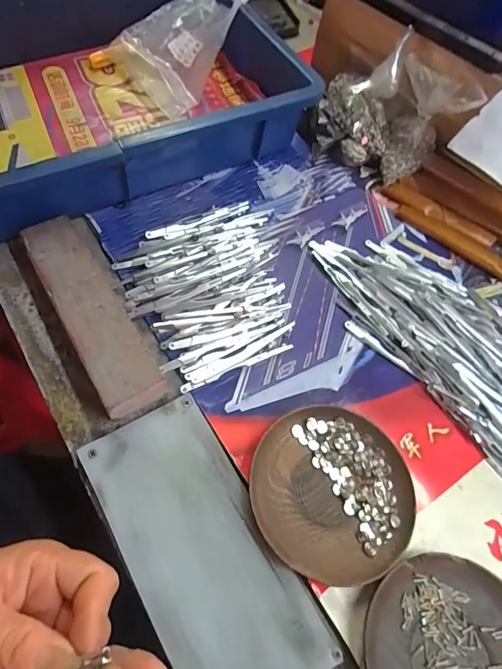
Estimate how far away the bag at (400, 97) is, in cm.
41.7
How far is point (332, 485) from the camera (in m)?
0.28
